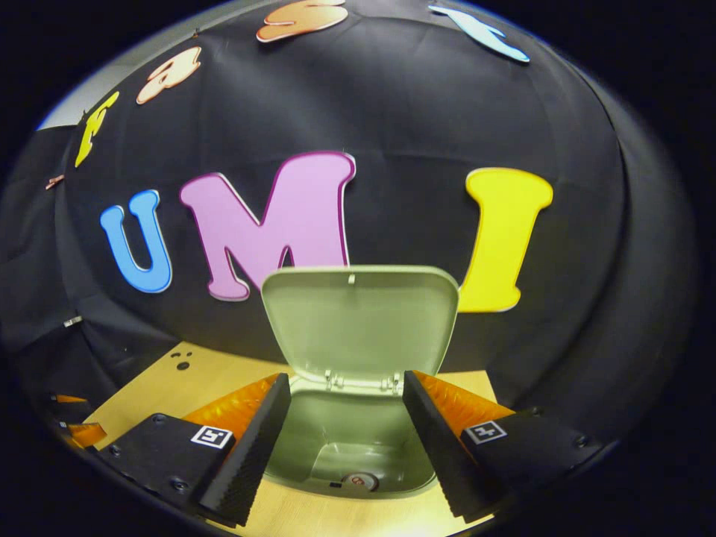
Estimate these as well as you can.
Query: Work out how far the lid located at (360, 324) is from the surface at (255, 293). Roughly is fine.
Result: Around 31 centimeters
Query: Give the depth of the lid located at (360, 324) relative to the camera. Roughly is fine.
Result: Around 22 centimeters
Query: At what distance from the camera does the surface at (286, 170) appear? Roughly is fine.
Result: Around 33 centimeters
